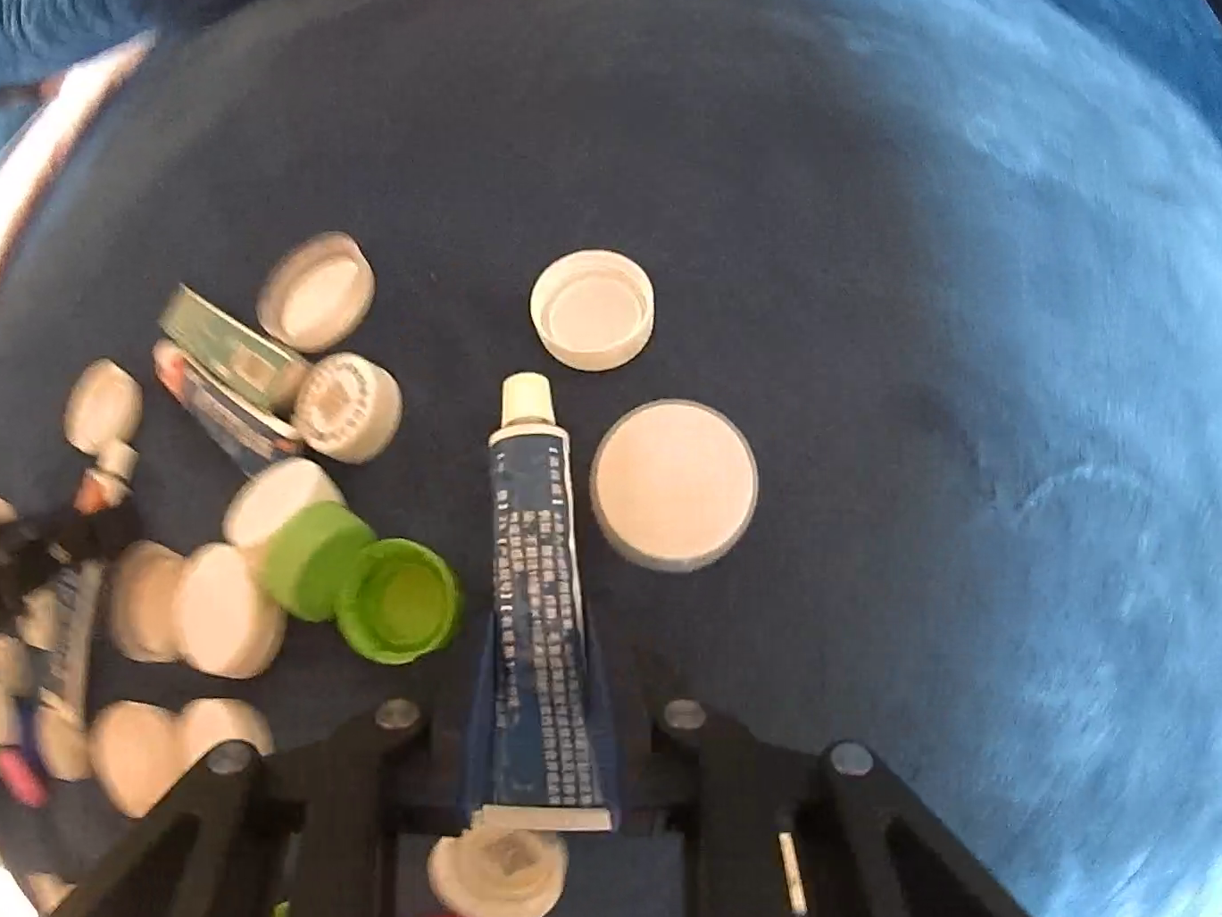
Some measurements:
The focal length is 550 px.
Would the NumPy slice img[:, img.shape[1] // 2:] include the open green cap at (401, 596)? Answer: No
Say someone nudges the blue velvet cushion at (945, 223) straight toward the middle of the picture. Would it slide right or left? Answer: Left
